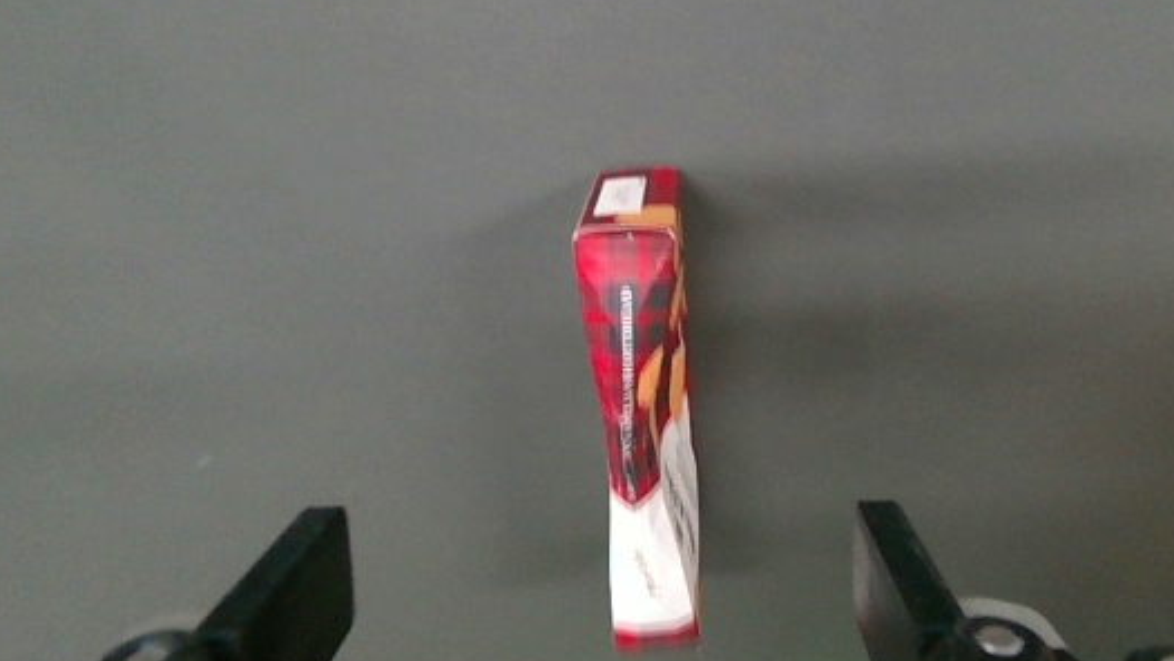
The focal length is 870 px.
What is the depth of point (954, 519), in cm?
50.2
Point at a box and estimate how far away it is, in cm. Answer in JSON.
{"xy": [648, 403], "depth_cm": 34.1}
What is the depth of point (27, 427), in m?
0.48
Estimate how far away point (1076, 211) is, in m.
0.44
